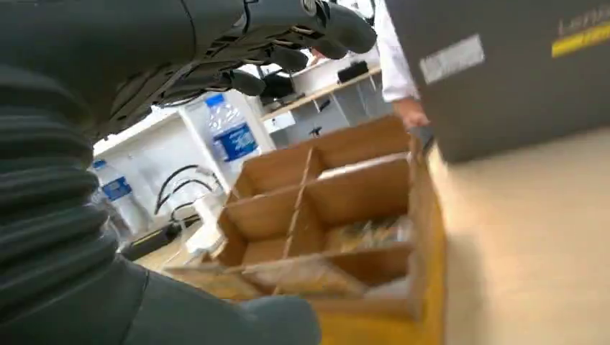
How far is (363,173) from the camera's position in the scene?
26.3cm

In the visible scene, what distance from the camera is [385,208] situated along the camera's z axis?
0.904 ft

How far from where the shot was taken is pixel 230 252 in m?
0.329

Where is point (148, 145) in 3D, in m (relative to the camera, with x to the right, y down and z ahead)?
(-0.343, -0.068, 0.645)

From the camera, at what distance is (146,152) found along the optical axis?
2.159ft

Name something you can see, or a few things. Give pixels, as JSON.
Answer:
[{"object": "box", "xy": [425, 216]}]

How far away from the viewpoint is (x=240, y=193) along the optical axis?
34.9 cm

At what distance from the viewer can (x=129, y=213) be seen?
73.1cm

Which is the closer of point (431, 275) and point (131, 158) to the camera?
point (431, 275)

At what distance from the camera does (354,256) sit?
0.213 meters

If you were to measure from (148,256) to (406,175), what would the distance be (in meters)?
0.589

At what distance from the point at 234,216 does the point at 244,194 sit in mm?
29

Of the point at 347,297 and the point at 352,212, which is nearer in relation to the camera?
the point at 347,297

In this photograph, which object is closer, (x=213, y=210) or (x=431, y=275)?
(x=431, y=275)

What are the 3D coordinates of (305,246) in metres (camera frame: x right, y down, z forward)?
(-0.006, 0.058, 0.263)

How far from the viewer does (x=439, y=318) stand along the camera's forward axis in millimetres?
214

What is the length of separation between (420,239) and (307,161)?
5.30 inches

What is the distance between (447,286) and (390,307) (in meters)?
0.105
